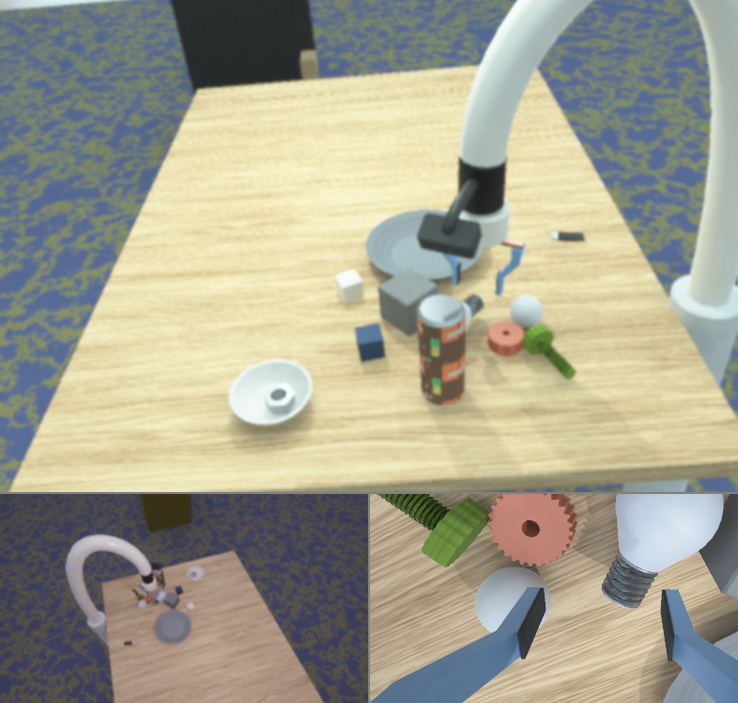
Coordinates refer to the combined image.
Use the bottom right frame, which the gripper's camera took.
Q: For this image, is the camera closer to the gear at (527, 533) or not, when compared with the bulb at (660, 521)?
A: Nope.
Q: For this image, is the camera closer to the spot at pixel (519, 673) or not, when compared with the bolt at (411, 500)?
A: Nope.
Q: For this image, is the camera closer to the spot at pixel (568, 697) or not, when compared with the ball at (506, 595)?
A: Nope.
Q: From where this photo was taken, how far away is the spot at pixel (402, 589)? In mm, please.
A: I'd say 246 mm.
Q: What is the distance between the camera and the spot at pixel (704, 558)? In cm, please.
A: Estimated at 17 cm.
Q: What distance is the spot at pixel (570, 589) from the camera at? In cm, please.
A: It's 22 cm away.
